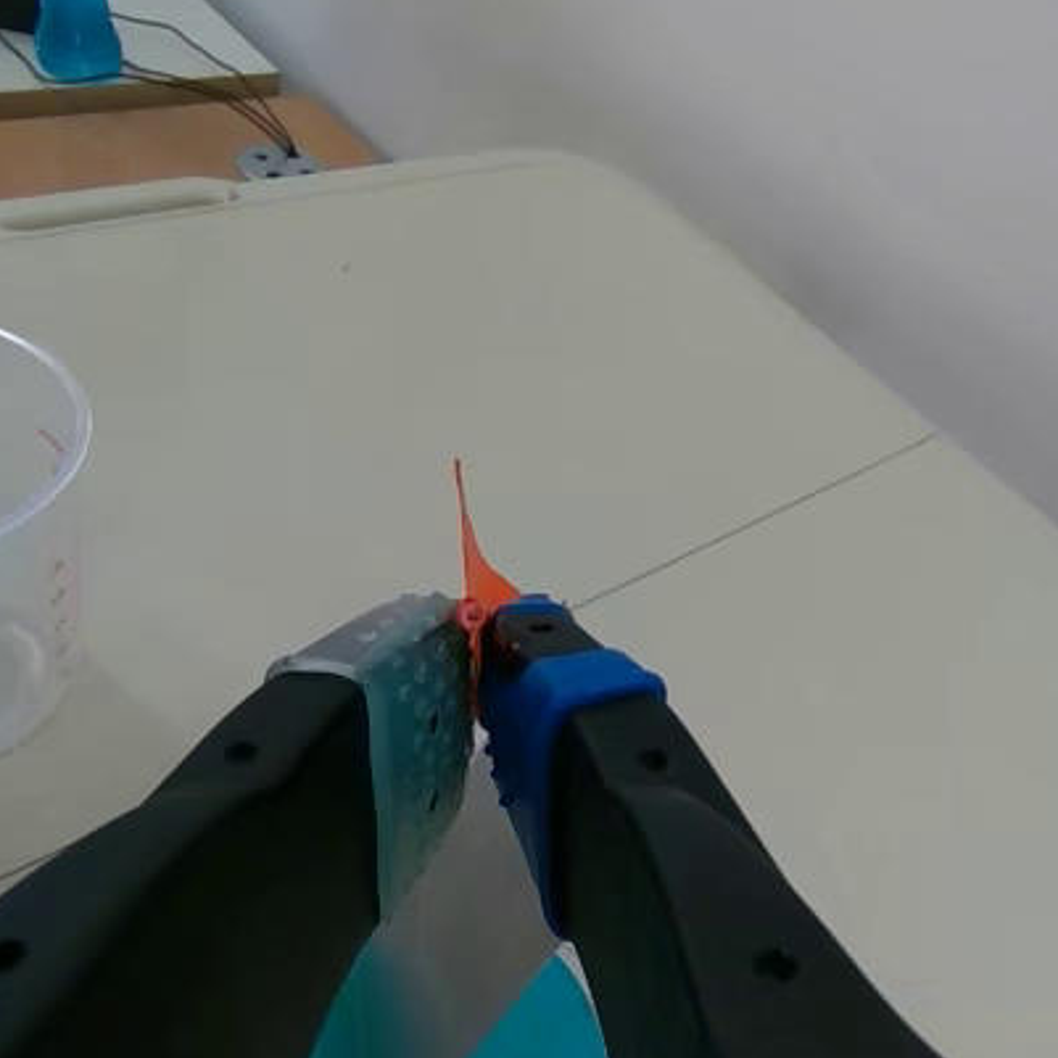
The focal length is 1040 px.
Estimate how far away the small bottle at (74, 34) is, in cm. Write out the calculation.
Actual size ≈ 6.5 cm
Endpoints: (35, 34), (117, 34)
Size in pixels = 117 − 35 = 82 px
Depth = focal length × actual size / size in pixels = 1040 × 6.5 / 82 = 82.4 cm
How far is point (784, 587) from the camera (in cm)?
40.0
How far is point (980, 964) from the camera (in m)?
0.316
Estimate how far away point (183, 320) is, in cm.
40.2
